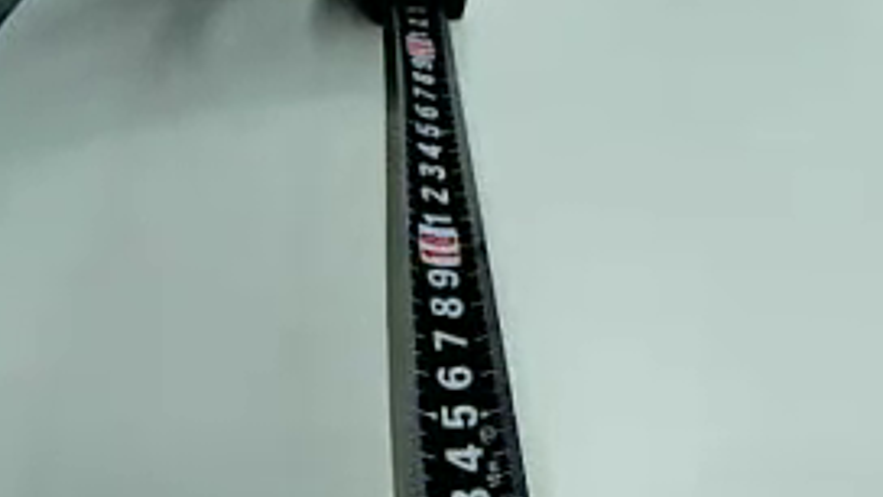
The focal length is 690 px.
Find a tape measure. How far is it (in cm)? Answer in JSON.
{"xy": [462, 453], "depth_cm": 13.9}
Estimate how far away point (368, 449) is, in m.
0.15
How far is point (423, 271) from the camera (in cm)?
17.1
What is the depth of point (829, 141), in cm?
23.5
